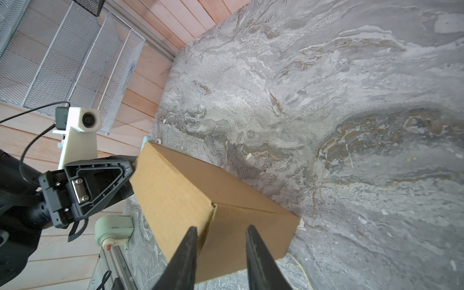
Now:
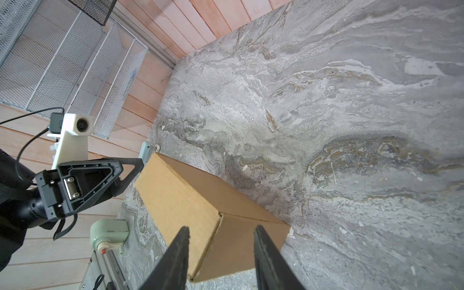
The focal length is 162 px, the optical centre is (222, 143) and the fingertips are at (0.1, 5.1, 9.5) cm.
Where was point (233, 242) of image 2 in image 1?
[233, 234]
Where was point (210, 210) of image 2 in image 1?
[202, 200]
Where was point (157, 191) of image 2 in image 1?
[148, 182]
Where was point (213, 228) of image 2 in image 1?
[205, 221]
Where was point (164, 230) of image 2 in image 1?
[154, 224]
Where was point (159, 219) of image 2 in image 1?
[149, 213]
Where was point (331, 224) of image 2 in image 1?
[348, 214]
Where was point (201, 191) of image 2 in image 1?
[193, 180]
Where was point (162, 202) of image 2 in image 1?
[152, 193]
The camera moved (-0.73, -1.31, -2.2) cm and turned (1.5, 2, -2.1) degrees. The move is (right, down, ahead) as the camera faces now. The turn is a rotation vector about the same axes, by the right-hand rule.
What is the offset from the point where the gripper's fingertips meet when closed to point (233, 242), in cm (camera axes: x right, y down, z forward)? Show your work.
Match in image 1: (233, 234)
Lens distortion: small
Corrected for the turn = (233, 234) rotated by (-1.5, -2, 2.1) degrees = (224, 240)
Parallax in x = 224 − 233 = -9 px, too small to triangulate
Depth ≈ 14.0 cm
Right of the camera ≈ 1.0 cm
Down from the camera ≈ 8.0 cm
From the fingertips = (right, down, depth) − fingertips = (1.0, 8.0, 14.0) − (0.1, 5.1, 9.5) = (0.9, 2.9, 4.5) cm
Would closing now pinch that exact spot? no
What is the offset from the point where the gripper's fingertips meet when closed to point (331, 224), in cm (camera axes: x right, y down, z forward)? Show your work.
Match in image 1: (348, 214)
Lens distortion: small
Corrected for the turn = (348, 214) rotated by (-1.5, -2, 2.1) degrees = (338, 222)
Parallax in x = 338 − 331 = 7 px, too small to triangulate
Depth ≈ 19.6 cm
Right of the camera ≈ 13.2 cm
Down from the camera ≈ 9.2 cm
From the fingertips = (right, down, depth) − fingertips = (13.2, 9.2, 19.6) − (0.1, 5.1, 9.5) = (13.1, 4.1, 10.1) cm
Would closing now pinch that exact spot? no
